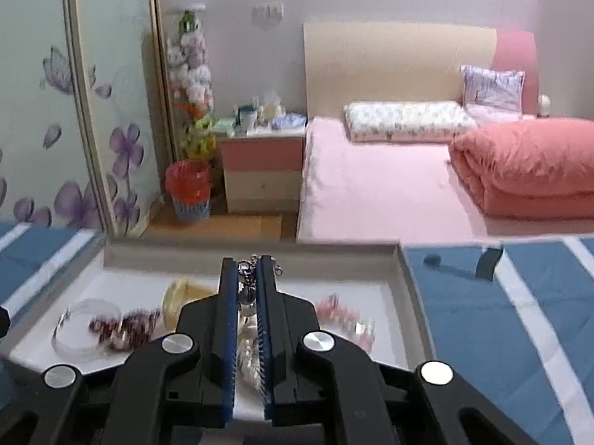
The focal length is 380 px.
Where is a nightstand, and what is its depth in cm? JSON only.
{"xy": [263, 161], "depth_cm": 203.8}
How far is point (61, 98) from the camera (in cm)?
140.5
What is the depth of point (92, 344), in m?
0.293
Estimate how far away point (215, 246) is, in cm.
39.8
